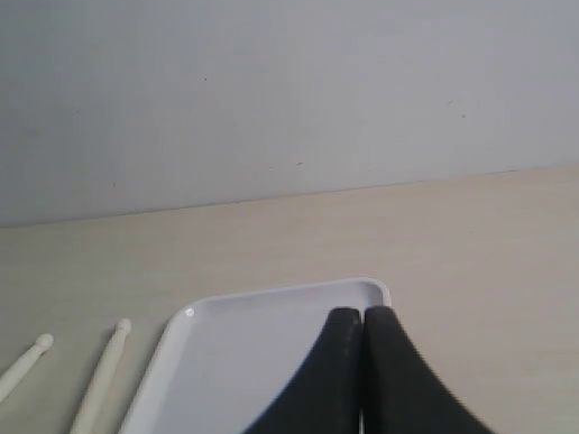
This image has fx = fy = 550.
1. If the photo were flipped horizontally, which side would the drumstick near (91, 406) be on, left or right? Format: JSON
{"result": "right"}
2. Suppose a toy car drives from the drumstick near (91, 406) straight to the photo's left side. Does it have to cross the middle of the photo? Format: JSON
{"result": "no"}
